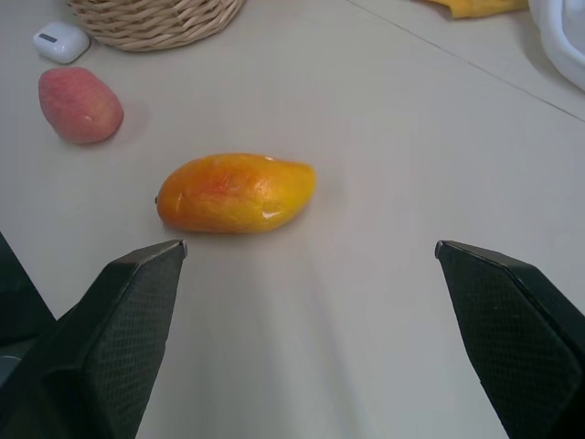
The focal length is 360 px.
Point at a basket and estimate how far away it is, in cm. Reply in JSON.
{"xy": [126, 25], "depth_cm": 33.2}
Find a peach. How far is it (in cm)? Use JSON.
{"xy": [79, 105], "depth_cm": 28.8}
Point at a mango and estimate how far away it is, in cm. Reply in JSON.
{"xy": [222, 192], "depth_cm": 22.2}
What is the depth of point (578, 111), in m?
0.286
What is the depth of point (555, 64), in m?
0.302
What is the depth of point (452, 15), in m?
0.353
